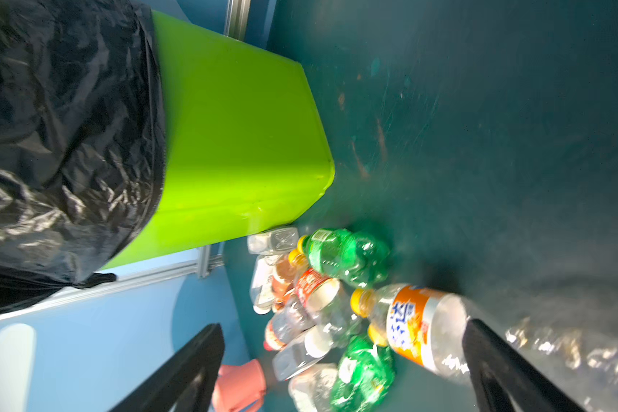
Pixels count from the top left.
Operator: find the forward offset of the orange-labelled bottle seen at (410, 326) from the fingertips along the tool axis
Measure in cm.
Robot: About 7.9 cm
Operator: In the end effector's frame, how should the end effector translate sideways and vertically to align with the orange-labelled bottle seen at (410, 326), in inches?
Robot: Right 2.7 in, down 4.1 in
